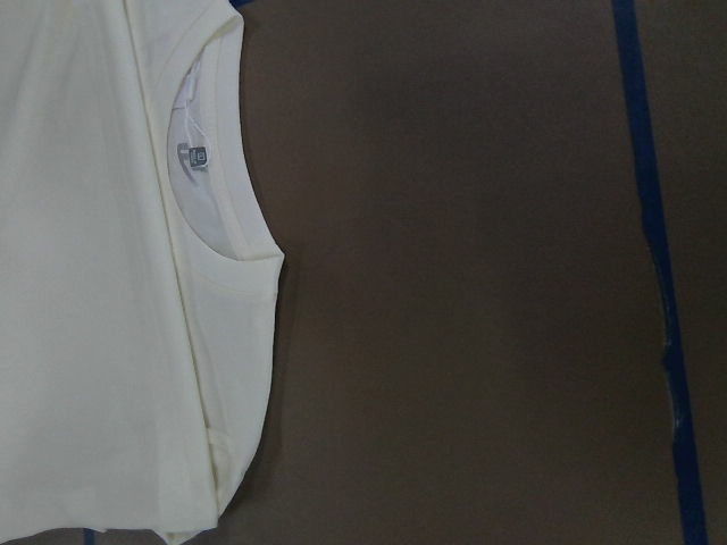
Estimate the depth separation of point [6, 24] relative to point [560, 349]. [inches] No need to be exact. 6
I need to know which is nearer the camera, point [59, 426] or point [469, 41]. point [469, 41]
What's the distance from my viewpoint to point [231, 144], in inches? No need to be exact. 14
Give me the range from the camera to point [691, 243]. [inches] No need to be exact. 10
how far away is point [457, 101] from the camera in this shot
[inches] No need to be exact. 12
